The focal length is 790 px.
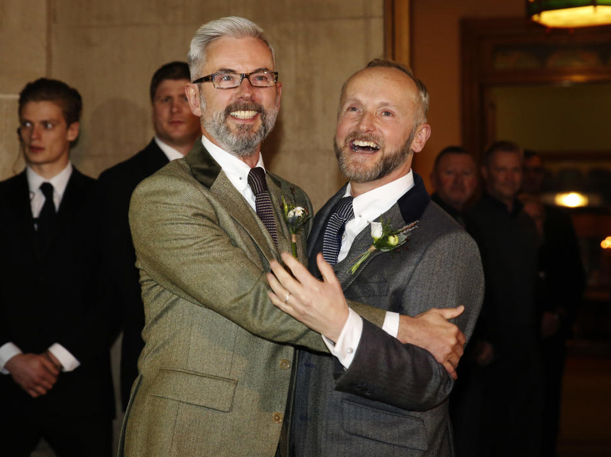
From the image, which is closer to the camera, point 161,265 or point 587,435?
point 161,265

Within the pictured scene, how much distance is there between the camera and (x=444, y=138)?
9191 millimetres

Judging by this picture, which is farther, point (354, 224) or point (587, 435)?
point (587, 435)

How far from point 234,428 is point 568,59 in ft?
28.2

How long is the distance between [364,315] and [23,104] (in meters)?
2.60

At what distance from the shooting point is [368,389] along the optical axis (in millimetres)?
2142

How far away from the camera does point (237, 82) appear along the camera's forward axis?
2.58 metres

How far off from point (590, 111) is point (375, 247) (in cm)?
922

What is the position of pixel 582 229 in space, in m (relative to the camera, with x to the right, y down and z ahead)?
(3.73, 0.01, 10.60)

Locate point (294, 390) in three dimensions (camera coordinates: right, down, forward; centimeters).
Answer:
(-4, 50, 244)

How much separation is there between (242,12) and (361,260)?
2820mm

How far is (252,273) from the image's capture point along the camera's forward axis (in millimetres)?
2171

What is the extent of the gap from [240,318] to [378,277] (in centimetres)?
46

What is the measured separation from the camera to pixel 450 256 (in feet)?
7.64

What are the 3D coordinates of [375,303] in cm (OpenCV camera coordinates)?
(21, 22, 235)

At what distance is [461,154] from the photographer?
16.8 ft

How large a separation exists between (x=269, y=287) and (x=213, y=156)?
581 millimetres

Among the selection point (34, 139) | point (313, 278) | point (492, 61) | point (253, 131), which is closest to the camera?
point (313, 278)

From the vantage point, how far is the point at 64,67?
4873mm

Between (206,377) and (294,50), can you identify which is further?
(294,50)

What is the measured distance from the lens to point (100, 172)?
491 cm

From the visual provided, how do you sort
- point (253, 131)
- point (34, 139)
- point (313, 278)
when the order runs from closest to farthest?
point (313, 278)
point (253, 131)
point (34, 139)

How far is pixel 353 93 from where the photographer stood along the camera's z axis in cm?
264
